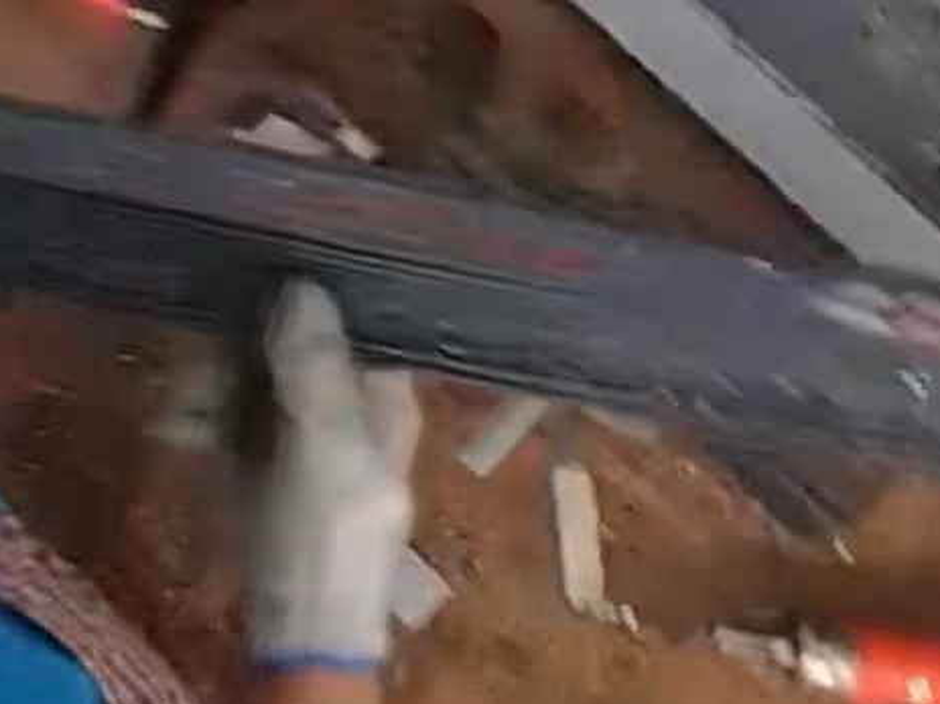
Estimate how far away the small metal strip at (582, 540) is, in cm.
62.2
